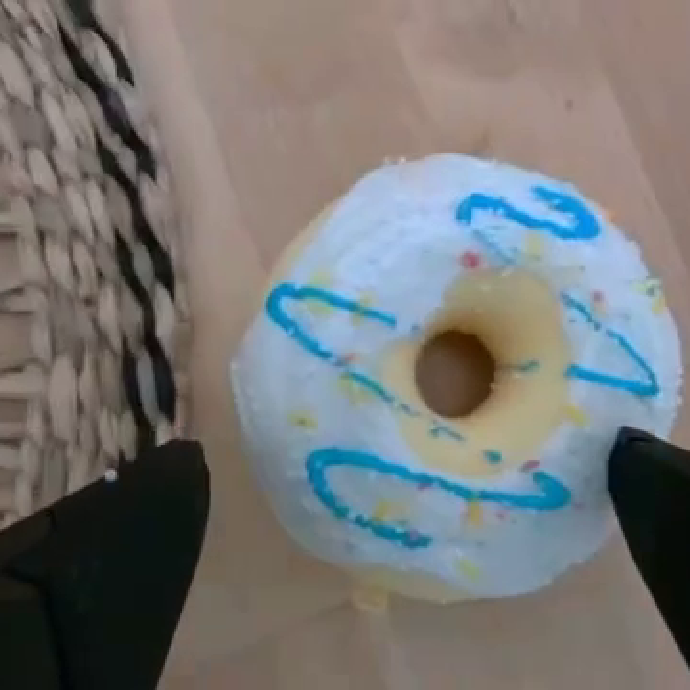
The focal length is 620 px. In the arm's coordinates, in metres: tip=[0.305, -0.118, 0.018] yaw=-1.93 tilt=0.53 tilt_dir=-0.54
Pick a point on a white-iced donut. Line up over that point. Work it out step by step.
White-iced donut: at (449, 505)
Where the gripper would land: (412, 454)
Offset right in the image ≈ 0.004 m
Offset up in the image ≈ -0.008 m
Image right, in the arm's axes = (cos(yaw), sin(yaw)) = (cos(-1.93), sin(-1.93)) = (-0.352, -0.936)
Image up, in the arm's axes = (-sin(yaw), cos(yaw)) = (0.936, -0.352)
Move = offset right × image right + offset up × image up = 0.004 × (-0.352, -0.936) + (-0.008) × (0.936, -0.352) = (-0.009, -0.001) m
Goal = tip + move = (0.305, -0.118) + (-0.009, -0.001) = (0.296, -0.119) m
Length of the move = √((-0.009)² + (-0.001)²) = 0.009 m
Lined up to begin with (within 0.02 m)? 0.009 < 0.02, so yes
